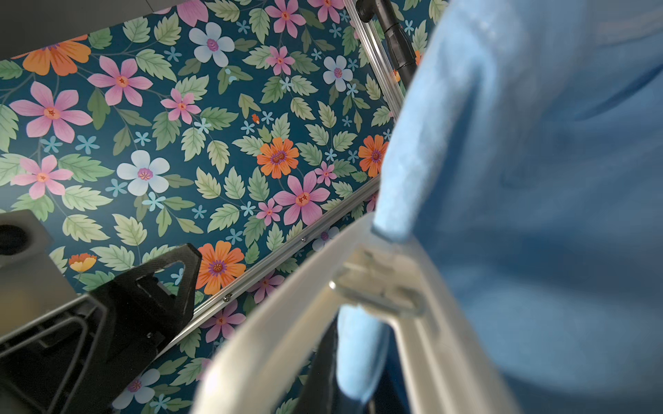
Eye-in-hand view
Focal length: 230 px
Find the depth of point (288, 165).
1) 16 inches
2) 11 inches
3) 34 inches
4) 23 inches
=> 4) 23 inches
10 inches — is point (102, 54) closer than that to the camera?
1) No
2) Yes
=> 1) No
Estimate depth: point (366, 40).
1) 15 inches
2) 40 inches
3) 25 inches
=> 3) 25 inches
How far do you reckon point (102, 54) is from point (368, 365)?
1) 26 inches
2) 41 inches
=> 1) 26 inches
